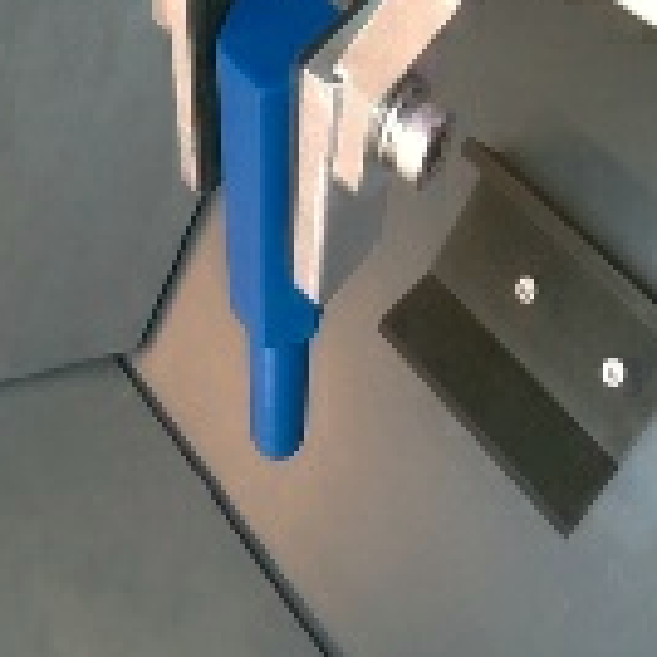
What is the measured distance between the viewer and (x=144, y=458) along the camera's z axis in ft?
1.653

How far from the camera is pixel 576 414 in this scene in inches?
15.32

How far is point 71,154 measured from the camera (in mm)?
471

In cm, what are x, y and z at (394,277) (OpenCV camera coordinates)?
(3.6, -2.2, 44.0)

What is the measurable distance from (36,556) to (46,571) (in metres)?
0.011

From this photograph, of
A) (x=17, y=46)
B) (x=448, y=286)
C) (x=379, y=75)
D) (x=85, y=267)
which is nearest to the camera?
(x=379, y=75)

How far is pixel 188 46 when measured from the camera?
128mm

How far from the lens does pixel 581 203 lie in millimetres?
393

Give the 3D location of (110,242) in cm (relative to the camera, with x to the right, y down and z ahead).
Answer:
(-14.4, -4.3, 49.5)

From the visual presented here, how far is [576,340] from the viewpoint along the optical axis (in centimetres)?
38.9

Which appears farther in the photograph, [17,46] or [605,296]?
[17,46]

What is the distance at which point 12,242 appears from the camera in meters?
0.484

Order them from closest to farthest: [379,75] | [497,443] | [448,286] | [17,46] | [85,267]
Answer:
[379,75]
[497,443]
[448,286]
[17,46]
[85,267]

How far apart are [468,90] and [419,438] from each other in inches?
5.64

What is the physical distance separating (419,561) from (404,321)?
0.106 meters

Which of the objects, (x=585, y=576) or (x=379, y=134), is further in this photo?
(x=585, y=576)

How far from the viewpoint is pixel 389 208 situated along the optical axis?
441 millimetres

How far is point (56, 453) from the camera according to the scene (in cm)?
50.1

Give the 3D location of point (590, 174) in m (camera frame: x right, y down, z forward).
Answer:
(0.127, -0.056, 0.391)

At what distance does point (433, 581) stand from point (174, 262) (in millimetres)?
229

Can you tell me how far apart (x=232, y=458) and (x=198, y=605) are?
74 mm

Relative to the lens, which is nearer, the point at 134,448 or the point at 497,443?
the point at 497,443

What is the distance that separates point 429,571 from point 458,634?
3.0 centimetres
